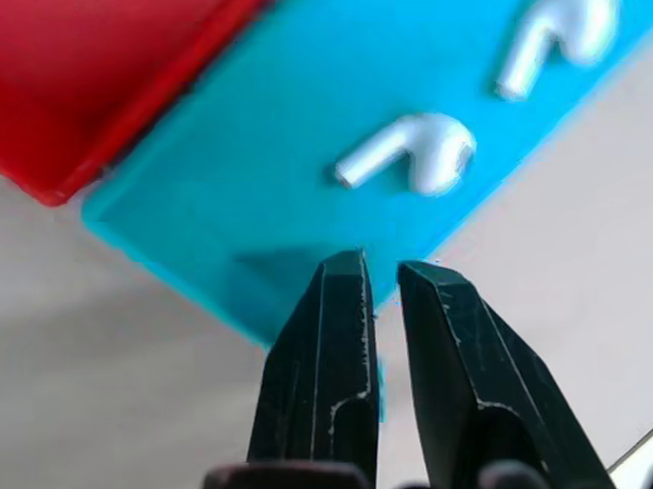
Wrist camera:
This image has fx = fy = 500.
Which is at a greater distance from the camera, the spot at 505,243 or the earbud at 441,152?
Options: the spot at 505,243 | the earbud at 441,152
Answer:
the spot at 505,243
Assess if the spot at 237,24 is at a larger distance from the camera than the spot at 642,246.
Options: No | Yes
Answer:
No
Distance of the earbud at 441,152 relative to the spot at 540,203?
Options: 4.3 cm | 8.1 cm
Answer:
4.3 cm
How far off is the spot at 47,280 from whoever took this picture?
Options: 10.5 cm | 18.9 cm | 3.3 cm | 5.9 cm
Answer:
10.5 cm
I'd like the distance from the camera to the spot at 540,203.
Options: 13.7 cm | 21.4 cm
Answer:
13.7 cm
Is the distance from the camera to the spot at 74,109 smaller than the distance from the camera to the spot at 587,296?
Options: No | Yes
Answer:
Yes
